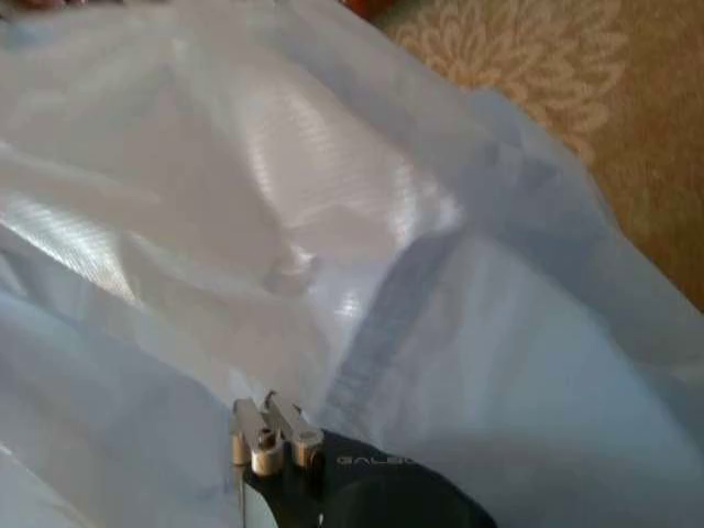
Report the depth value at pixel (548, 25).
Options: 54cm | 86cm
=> 54cm
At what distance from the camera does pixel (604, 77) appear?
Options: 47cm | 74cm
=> 47cm
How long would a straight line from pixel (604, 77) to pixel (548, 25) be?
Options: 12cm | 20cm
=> 12cm
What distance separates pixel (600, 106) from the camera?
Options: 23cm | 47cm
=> 47cm
